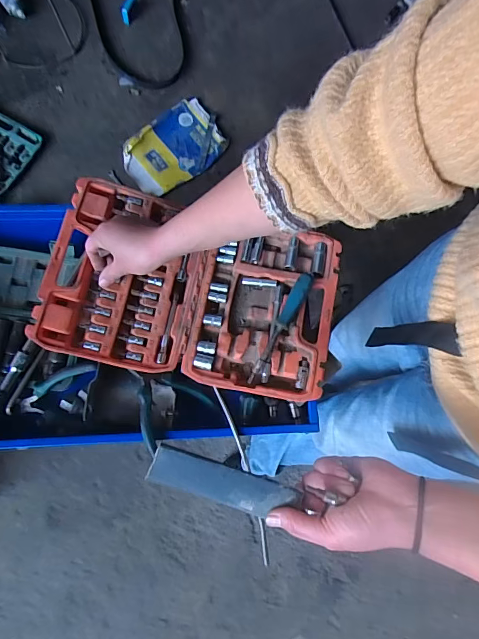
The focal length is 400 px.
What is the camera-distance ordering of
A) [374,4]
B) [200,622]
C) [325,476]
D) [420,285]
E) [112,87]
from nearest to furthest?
[325,476] < [420,285] < [200,622] < [112,87] < [374,4]

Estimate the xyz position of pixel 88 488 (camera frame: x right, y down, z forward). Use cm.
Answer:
(-43.3, 48.6, 114.5)

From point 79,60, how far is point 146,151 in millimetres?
347

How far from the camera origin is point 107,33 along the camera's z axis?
1.294 metres

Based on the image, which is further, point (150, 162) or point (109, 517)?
point (150, 162)

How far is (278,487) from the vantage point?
36.9cm

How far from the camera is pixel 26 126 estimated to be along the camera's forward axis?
1.222 meters

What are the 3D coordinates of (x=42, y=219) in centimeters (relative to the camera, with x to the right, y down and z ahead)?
(-29.0, -14.7, 58.6)

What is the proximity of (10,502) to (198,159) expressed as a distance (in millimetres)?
1157

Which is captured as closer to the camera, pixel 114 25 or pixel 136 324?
pixel 136 324

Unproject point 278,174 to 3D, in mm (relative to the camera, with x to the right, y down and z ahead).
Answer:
(32, -121, 331)

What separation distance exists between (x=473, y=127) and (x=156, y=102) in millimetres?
1275

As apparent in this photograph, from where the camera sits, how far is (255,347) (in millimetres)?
553

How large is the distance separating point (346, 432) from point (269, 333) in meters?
0.305

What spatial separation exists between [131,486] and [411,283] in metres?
0.990

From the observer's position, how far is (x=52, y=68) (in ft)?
4.056

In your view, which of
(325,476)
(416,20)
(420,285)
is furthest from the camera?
(420,285)

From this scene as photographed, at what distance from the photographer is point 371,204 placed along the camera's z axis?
296mm

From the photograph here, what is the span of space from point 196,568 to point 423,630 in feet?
2.247

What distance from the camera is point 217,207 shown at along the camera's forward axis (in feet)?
1.267

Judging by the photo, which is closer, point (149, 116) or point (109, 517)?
point (109, 517)

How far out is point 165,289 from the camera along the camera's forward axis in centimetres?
55.1

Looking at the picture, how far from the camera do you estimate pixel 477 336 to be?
314 millimetres
